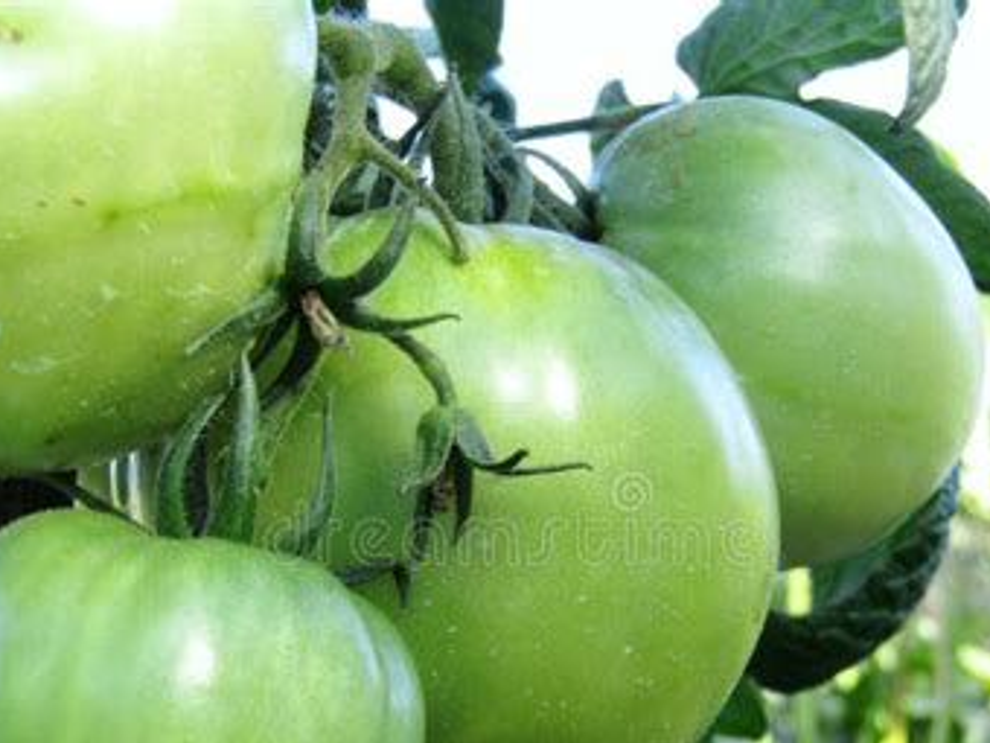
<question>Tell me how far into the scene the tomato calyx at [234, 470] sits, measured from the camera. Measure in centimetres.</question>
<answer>approximately 37.2 centimeters</answer>
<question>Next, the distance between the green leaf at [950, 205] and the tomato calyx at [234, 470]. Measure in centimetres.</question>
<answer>approximately 19.1 centimeters</answer>
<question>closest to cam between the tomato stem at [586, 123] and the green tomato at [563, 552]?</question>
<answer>the green tomato</answer>
